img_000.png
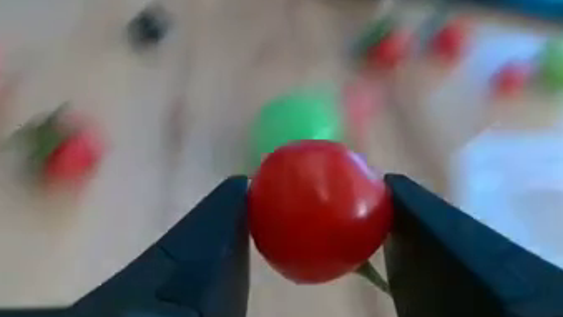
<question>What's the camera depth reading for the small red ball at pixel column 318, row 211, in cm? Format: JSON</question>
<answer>{"answer_cm": 9.3}</answer>
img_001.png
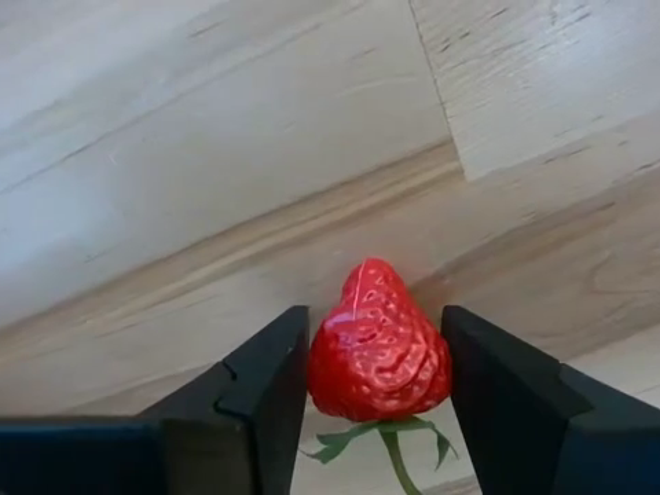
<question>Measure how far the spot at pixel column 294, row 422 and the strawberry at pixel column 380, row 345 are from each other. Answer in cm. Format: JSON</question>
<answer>{"answer_cm": 2.2}</answer>
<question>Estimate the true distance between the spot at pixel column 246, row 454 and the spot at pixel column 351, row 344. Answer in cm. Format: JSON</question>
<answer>{"answer_cm": 3.9}</answer>
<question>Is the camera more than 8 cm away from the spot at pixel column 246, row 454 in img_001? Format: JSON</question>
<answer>{"answer": false}</answer>
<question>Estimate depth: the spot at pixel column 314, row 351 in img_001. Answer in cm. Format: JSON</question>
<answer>{"answer_cm": 9.6}</answer>
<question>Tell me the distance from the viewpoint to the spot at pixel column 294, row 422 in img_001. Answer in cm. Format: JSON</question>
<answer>{"answer_cm": 8.6}</answer>
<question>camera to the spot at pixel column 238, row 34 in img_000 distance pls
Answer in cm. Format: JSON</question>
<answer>{"answer_cm": 41.7}</answer>
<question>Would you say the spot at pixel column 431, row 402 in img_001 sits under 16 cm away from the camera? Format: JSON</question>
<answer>{"answer": true}</answer>
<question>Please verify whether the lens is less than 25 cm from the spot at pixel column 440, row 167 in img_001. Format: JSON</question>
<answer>{"answer": true}</answer>
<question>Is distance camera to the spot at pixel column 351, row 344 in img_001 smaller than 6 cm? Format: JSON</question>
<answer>{"answer": false}</answer>
